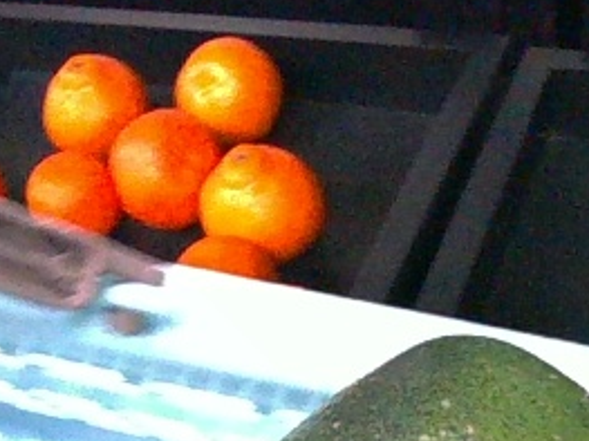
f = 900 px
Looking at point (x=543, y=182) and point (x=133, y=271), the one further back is point (x=543, y=182).
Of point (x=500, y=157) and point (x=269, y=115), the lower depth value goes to point (x=500, y=157).
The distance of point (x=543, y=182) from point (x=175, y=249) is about 30 centimeters.
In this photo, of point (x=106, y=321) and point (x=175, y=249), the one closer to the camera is point (x=106, y=321).
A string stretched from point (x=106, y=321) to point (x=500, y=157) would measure 54 centimeters.
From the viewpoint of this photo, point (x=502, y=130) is 69 centimeters away.
